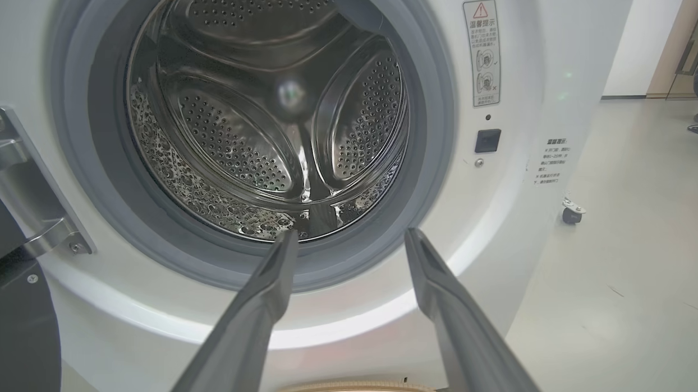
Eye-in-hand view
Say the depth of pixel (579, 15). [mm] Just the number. 197
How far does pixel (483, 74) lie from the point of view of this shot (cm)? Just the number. 22.8
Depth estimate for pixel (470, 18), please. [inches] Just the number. 8.1
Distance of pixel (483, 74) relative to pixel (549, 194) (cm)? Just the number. 14.8
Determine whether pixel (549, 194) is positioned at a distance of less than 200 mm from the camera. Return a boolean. False
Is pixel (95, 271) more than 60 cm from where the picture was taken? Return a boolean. False
